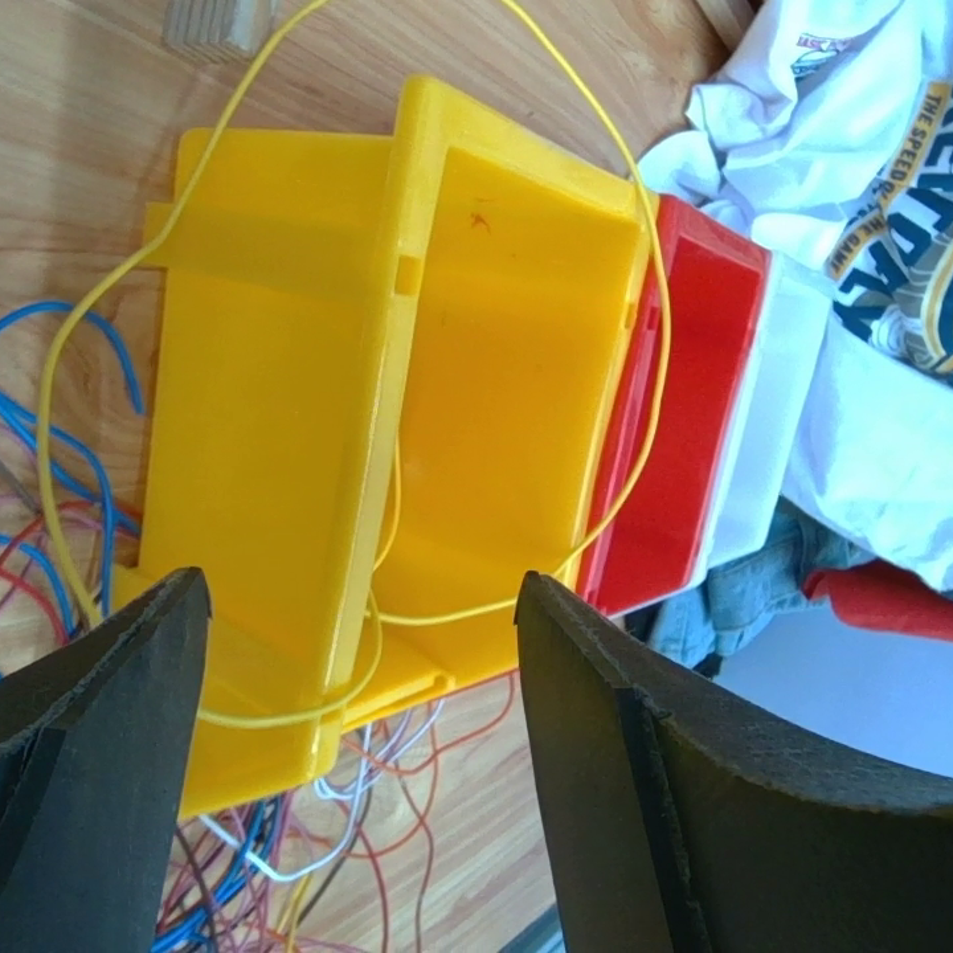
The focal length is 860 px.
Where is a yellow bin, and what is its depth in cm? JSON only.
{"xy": [409, 266], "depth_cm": 15.9}
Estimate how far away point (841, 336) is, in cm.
46.6
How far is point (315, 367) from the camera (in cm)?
17.3
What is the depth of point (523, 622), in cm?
14.1
